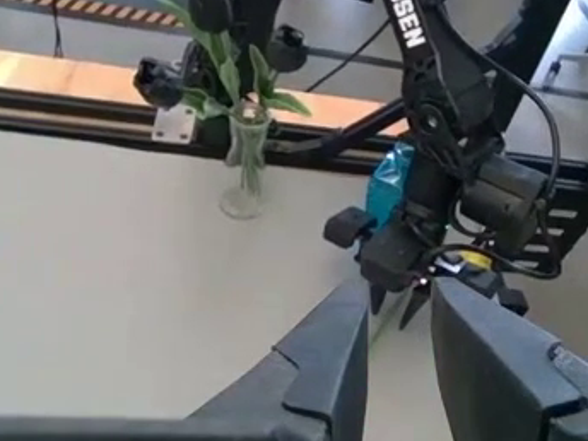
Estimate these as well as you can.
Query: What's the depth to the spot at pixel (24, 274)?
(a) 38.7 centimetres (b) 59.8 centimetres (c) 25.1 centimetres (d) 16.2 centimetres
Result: b
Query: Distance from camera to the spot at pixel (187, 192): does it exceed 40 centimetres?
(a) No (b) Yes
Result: b
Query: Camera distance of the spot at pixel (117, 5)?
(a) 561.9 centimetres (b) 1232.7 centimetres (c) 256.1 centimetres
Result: c
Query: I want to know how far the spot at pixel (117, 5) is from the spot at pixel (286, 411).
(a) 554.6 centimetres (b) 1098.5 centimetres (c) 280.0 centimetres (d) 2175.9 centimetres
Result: c
